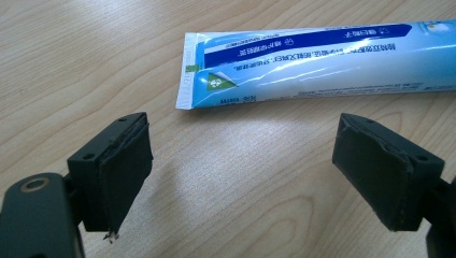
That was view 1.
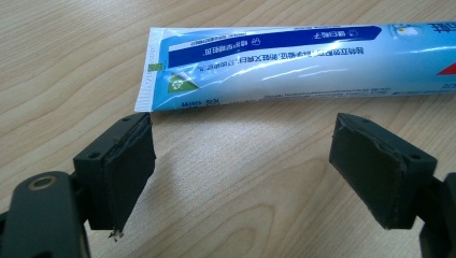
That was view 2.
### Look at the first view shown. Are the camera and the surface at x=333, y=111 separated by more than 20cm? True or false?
false

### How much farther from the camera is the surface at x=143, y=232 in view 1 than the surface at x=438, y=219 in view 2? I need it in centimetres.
4.5cm

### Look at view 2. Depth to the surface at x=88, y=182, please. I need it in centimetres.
6.7cm

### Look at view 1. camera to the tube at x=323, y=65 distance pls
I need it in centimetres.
11.9cm

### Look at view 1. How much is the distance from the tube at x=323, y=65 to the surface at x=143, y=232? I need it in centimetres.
12.0cm

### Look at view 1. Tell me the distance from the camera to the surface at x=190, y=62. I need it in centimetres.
14.0cm

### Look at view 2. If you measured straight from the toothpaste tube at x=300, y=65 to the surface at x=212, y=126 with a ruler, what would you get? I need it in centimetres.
5.4cm

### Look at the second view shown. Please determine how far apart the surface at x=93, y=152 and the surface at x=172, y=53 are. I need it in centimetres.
8.2cm

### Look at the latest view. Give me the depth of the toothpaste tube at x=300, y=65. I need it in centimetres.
11.3cm

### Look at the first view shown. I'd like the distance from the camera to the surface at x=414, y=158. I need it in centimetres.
6.5cm

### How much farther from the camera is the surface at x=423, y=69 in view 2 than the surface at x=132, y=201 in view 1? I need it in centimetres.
3.1cm

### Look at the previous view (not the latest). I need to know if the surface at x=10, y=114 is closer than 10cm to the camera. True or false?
false

